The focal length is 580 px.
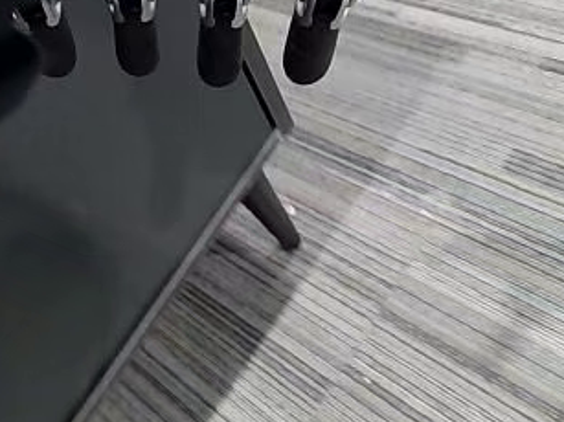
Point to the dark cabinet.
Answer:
(74, 252)

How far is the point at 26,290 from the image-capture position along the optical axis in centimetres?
31.3

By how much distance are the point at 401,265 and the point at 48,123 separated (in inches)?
17.54

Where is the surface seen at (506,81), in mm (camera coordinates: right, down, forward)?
(242, -144, 701)

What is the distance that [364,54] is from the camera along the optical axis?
2.531ft

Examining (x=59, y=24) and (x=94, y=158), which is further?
(x=94, y=158)

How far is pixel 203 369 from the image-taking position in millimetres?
645

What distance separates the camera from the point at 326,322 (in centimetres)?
63.4

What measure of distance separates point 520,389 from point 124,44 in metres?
0.52

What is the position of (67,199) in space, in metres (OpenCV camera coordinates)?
(-0.119, -0.007, 0.309)

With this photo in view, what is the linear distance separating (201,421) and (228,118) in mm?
365

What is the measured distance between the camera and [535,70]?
0.70 m

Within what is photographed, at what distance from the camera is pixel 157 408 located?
0.64 meters

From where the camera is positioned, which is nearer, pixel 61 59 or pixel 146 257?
pixel 61 59

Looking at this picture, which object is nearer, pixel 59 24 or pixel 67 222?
pixel 59 24

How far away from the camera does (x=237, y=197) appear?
46.4 centimetres

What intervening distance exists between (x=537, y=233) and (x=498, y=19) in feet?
0.89

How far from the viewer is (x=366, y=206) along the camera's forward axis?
26.74 inches
